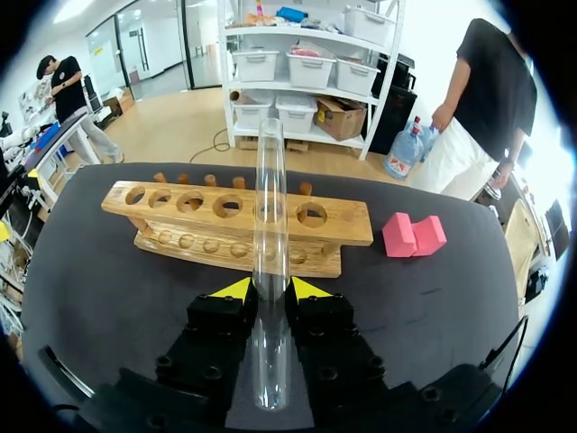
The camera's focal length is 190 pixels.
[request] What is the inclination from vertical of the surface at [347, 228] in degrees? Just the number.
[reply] 89
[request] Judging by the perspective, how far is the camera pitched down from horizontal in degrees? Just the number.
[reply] 55
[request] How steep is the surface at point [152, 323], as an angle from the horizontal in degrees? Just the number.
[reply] 0
